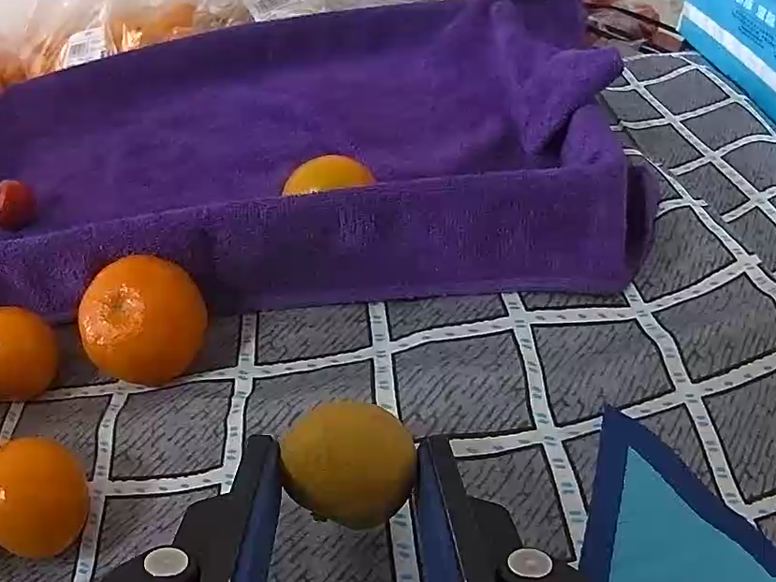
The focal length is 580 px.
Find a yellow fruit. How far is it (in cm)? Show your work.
Pixel: (349, 458)
Opposite edges: (330, 518), (365, 403)
Size in pixels = √((365 - 330)² + (518 - 403)²) = 120 px
Physical size ≈ 2.3 cm
Depth = focal length · physical size / size in pixels = 580 · 2.3 / 120 = 11.1 cm
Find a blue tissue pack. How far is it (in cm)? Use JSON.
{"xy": [766, 48], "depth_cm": 21.7}
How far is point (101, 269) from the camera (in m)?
0.18
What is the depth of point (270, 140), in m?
0.27
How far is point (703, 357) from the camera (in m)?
0.14
